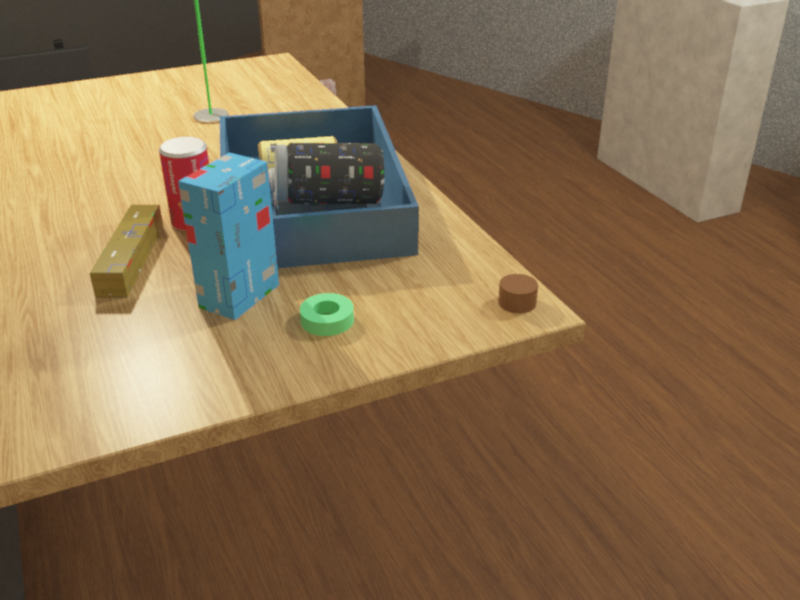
**How far is the jar at <329, 173> from me, looking through this camera? Measure in inches. Roughly is fine. Spell it out.**
forty-five inches

**Estimate the camera's range to the box at <127, 251>. Measure in inches. Roughly is fine. Spell it out.**
forty-four inches

**Is distance camera to the cap at <518, 293> smaller than 54 inches? Write 1 for yes and 0 for no.**
1

**Please give distance of the cap at <518, 293> from the jar at <329, 173>. Measure in inches. Roughly is fine. Spell it out.**
twelve inches

**Is the surface at <266, 193> more than 20 inches from where the picture was taken? Write 1 for yes and 0 for no.**
1

**Check if the surface at <424, 159> is closer to camera than the surface at <208, 166>. Write 1 for yes and 0 for no.**
0

**How far is the surface at <218, 272> from the box at <127, 251>? Measure in inches. Roughly is fine. Spell it out.**
seven inches

